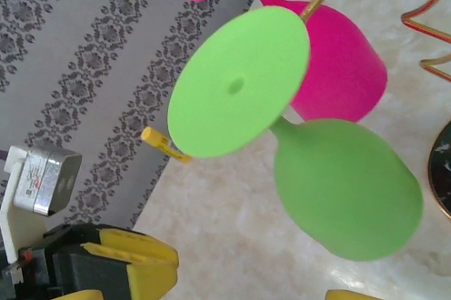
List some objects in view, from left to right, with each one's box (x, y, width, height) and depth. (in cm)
1. yellow glue stick: [141, 127, 51, 37], 61.7 cm
2. green silicone wine glass: [168, 6, 255, 255], 19.6 cm

